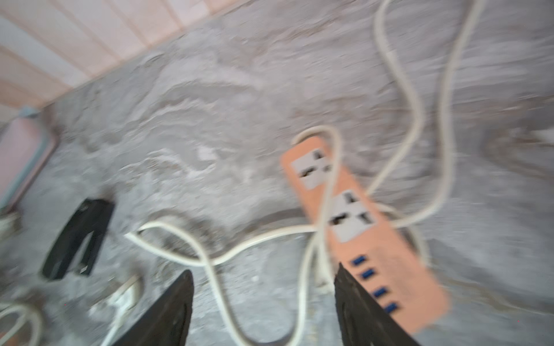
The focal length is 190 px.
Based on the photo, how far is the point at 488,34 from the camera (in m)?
0.21

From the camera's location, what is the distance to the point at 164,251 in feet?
0.84

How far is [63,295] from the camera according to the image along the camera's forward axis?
0.29 metres

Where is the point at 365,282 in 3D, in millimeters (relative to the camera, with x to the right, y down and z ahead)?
(75, 78, 145)

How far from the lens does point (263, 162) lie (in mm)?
247

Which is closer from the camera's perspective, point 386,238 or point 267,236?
point 386,238

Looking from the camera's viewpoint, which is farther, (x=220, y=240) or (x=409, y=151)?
(x=220, y=240)

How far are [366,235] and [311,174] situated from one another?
0.07 meters

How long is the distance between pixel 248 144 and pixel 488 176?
0.819 feet

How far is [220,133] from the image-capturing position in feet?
0.90

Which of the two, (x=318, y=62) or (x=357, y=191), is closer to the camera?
(x=357, y=191)

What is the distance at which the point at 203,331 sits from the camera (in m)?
0.22

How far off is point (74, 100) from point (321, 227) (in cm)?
51.1

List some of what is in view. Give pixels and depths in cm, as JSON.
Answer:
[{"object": "strip", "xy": [368, 239], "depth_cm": 15.5}]

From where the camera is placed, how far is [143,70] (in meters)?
0.35

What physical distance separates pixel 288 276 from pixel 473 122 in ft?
0.79

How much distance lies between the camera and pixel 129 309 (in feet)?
0.83

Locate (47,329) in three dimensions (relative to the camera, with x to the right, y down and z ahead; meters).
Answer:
(-0.320, 0.218, 0.282)
